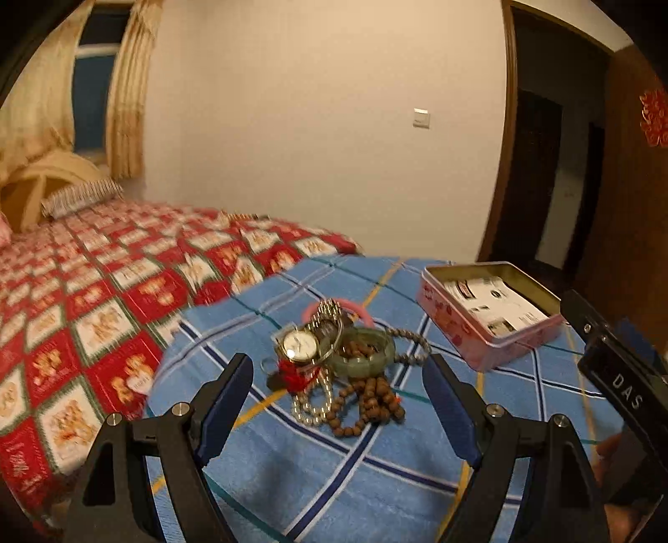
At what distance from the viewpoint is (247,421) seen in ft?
0.518

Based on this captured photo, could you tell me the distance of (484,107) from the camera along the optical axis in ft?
2.970

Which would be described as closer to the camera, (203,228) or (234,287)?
(234,287)

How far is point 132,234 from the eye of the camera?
20.50 inches

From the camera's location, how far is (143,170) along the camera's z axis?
153.2cm

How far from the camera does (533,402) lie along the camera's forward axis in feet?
0.609

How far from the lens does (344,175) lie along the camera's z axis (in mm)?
1368

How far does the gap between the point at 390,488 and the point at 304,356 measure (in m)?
0.128

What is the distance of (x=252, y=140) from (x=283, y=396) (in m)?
1.746

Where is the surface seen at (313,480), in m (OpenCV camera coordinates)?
(-0.015, 0.121, 0.129)

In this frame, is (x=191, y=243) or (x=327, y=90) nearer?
(x=191, y=243)

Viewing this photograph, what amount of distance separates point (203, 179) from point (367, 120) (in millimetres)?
1358

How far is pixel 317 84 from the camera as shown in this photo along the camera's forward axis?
45.49 inches

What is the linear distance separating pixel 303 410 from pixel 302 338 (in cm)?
7.1

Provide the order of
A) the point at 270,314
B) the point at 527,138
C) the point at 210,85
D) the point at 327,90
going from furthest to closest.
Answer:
the point at 527,138 > the point at 210,85 > the point at 327,90 > the point at 270,314

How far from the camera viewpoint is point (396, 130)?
1.153 m

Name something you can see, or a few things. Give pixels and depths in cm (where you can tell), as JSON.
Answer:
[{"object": "watch", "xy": [299, 346], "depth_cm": 22.4}, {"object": "blue plaid cloth", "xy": [334, 480], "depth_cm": 13.0}, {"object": "green bangle", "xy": [365, 355]}]

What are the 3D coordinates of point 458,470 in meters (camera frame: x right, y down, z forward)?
(0.086, 0.130, 0.134)
